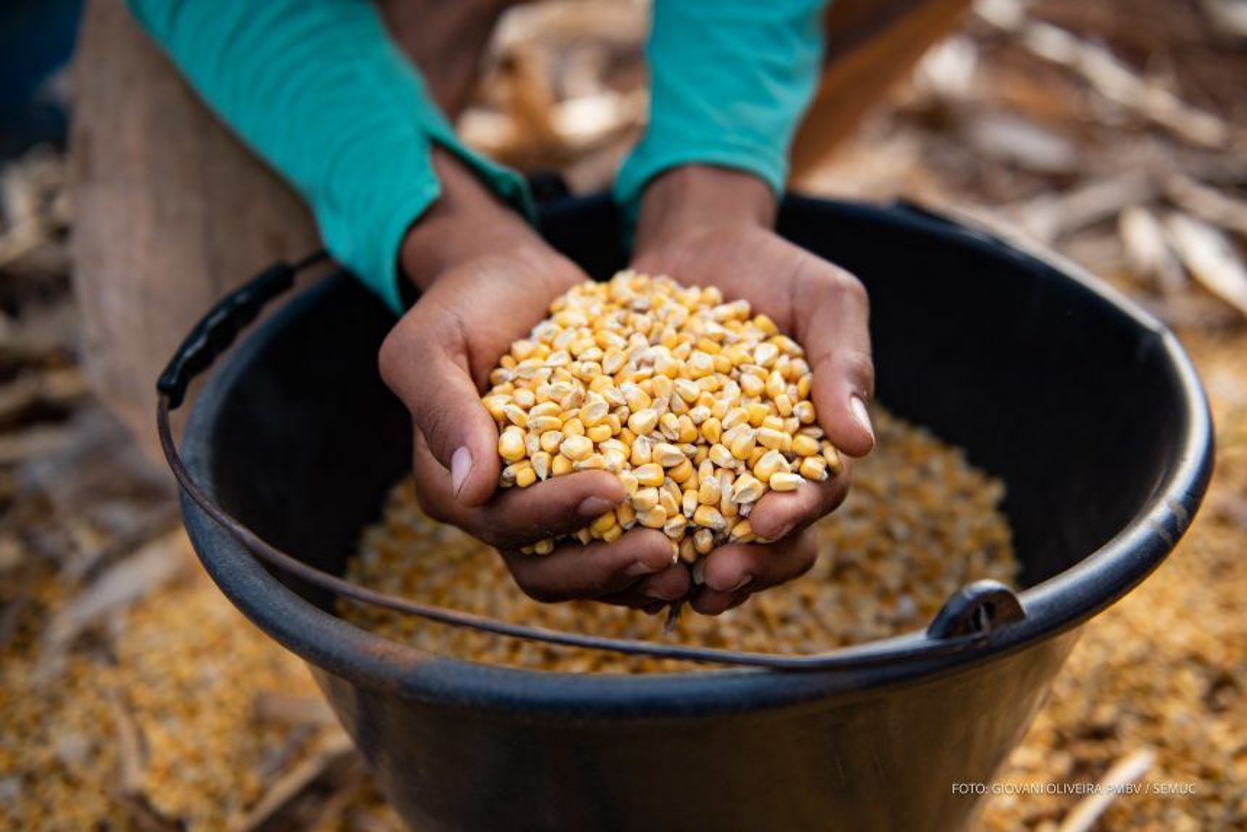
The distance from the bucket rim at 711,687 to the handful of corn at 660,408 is one hundred thirty-one millimetres.
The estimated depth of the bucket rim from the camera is four hundred sixty-nine millimetres.
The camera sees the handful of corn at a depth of five hundred seventy-one millimetres.
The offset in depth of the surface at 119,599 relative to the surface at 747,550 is two hundred ninety-seven millimetres.
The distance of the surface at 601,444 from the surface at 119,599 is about three hundred eighty-two millimetres.
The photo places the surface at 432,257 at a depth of six hundred fifty-five millimetres.
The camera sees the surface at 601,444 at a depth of five hundred fifty-six millimetres.
